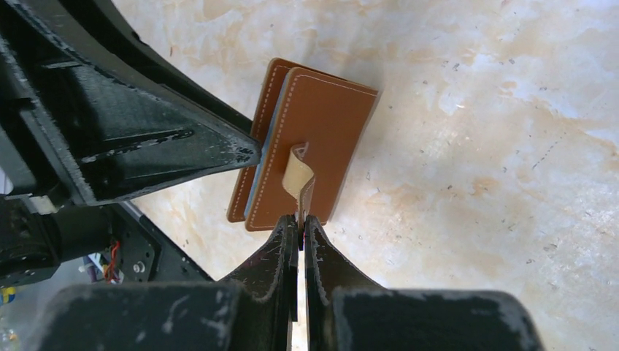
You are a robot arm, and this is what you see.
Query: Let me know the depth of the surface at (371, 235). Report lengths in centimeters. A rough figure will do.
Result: It's about 23 centimeters away.
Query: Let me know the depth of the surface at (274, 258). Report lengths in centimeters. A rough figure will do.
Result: It's about 9 centimeters away.
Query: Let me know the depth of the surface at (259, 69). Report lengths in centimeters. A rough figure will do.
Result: It's about 26 centimeters away.
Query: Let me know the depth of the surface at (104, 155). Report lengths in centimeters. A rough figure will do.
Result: It's about 14 centimeters away.
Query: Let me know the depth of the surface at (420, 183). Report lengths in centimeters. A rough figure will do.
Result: It's about 21 centimeters away.
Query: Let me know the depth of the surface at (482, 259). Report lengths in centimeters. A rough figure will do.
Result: It's about 20 centimeters away.
